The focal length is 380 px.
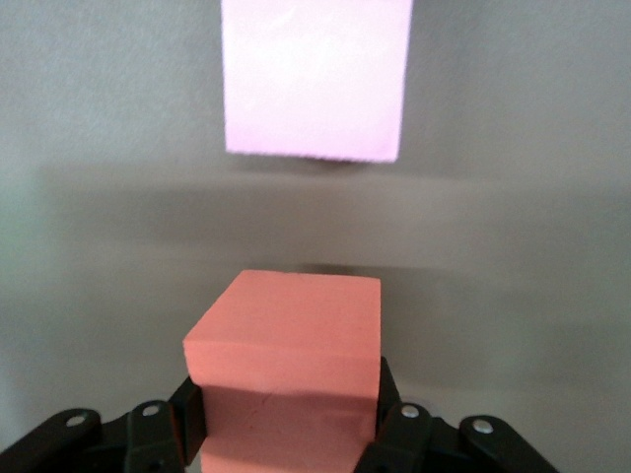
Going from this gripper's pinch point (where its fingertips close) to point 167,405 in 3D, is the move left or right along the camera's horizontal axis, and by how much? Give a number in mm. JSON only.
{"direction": "left", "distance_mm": 36}

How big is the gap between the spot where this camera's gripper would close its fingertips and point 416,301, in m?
0.086

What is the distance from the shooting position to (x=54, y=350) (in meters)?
0.267

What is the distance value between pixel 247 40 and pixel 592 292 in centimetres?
20.2

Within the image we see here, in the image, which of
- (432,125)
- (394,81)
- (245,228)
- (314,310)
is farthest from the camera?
(245,228)

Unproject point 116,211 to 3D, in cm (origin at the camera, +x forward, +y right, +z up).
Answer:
(21.9, -11.7, 1.7)

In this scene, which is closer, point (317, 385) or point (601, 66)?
point (317, 385)

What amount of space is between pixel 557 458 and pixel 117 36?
346 mm

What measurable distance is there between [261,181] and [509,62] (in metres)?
0.126

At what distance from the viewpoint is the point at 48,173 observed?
0.217 meters

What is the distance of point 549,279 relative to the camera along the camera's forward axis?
0.645 feet

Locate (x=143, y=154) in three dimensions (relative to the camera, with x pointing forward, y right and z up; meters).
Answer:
(0.204, -0.094, 0.046)

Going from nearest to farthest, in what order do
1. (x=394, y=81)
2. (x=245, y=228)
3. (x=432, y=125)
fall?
(x=394, y=81) < (x=432, y=125) < (x=245, y=228)

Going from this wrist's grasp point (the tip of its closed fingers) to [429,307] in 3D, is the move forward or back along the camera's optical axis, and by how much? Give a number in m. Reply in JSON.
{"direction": "forward", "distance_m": 0.048}

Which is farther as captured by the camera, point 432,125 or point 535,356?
point 535,356

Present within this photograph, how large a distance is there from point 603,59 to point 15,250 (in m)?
0.332

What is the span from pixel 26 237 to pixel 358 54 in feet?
0.766

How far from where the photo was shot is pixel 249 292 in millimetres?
157

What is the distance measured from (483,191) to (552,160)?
1.28 inches

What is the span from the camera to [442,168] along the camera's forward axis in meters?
0.184

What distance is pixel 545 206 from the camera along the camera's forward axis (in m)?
0.184

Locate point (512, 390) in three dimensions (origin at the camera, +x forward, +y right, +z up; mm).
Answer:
(225, 115, -89)

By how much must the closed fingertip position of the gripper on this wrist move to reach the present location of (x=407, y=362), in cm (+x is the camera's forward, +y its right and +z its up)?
(6.4, 6.4, -1.0)

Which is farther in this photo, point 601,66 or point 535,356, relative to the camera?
point 535,356

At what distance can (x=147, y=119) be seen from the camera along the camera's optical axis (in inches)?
7.73

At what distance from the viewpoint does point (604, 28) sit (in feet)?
0.506

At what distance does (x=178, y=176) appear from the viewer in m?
0.206
